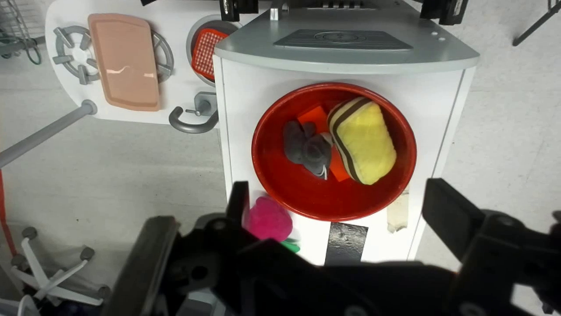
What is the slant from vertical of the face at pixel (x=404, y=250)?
About 90 degrees

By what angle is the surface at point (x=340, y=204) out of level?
About 51 degrees

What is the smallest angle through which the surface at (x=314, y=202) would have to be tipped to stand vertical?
About 32 degrees

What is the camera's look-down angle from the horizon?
About 57 degrees

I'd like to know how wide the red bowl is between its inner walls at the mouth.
About 15 centimeters

